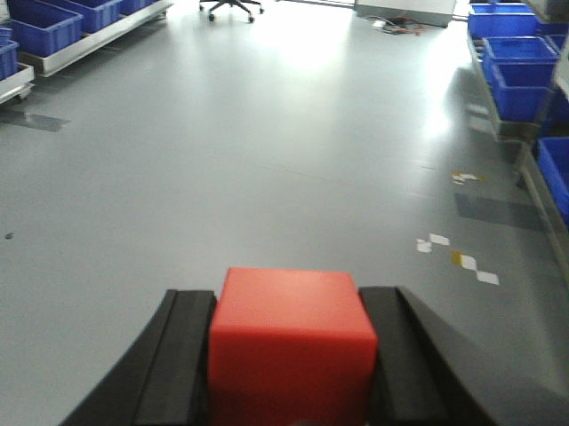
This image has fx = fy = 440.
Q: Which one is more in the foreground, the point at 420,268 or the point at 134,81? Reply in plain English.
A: The point at 420,268, by the look of it.
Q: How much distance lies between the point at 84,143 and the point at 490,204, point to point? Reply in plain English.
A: 1.87 metres or so.
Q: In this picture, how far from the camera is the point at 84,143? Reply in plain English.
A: I'd estimate 2.11 metres.
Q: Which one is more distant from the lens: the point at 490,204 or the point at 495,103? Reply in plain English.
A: The point at 495,103 is farther.
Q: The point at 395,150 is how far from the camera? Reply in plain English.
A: Depth: 2.24 metres.
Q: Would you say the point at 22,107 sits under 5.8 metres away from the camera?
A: Yes
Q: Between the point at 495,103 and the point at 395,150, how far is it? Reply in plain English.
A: About 0.55 metres apart.
